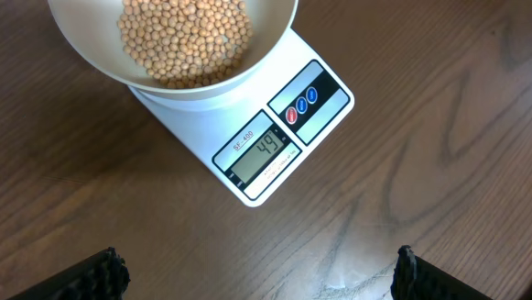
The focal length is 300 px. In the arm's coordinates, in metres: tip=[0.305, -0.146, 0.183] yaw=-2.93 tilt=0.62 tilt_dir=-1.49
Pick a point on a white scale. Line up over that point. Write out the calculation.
White scale: pixel (265, 124)
Going straight down, the gripper lands at: (241, 232)
Gap right in the picture ≈ 0.018 m
Gap up in the picture ≈ 0.100 m
Picture right, in the arm's axes = (cos(yaw), sin(yaw)) = (cos(-2.93), sin(-2.93)) = (-0.978, -0.210)
Picture up, in the arm's axes = (-sin(yaw), cos(yaw)) = (0.210, -0.978)
Move = gap right · picture right + gap up · picture up = 0.018 · (-0.978, -0.210) + 0.100 · (0.210, -0.978) = (0.003, -0.102) m
Target = tip + move = (0.305, -0.146) + (0.003, -0.102) = (0.308, -0.248) m
Distance to move = √(0.003² + (-0.102)²) = 0.102 m
Already lined up (within 0.02 m)? 0.102 ≥ 0.02, so no
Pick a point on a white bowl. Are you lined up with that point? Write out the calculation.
White bowl: pixel (86, 17)
Going straight down, the gripper lands at: (241, 232)
Gap right in the picture ≈ -0.120 m
Gap up in the picture ≈ 0.159 m
Picture right, in the arm's axes = (cos(yaw), sin(yaw)) = (cos(-2.93), sin(-2.93)) = (-0.978, -0.210)
Picture up, in the arm's axes = (-sin(yaw), cos(yaw)) = (0.210, -0.978)
Move = gap right · picture right + gap up · picture up = -0.120 · (-0.978, -0.210) + 0.159 · (0.210, -0.978) = (0.151, -0.130) m
Target = tip + move = (0.305, -0.146) + (0.151, -0.130) = (0.456, -0.276) m
Distance to move = √(0.151² + (-0.130)²) = 0.199 m
Lined up (within 0.02 m)? 0.199 ≥ 0.02, so no
